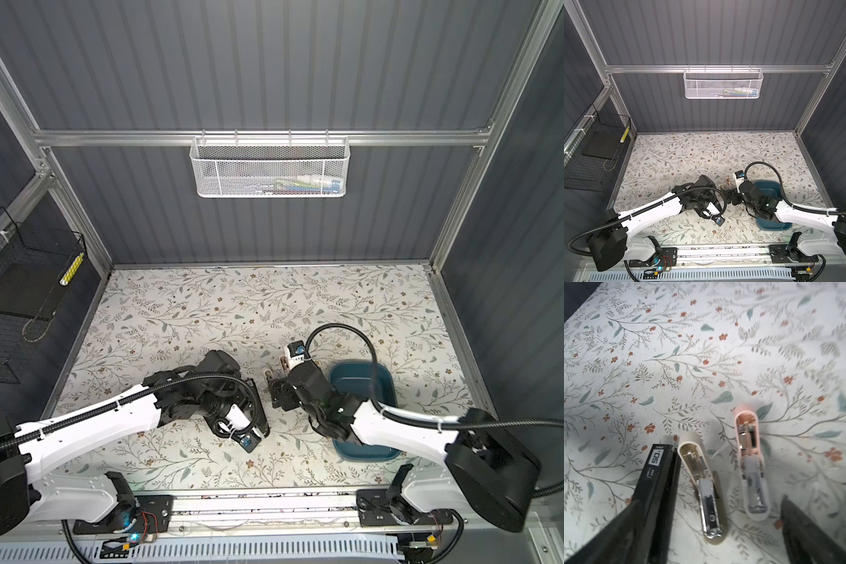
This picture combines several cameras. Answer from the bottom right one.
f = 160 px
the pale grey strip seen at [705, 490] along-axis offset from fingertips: 2 inches.
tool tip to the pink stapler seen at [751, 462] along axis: 3 inches.
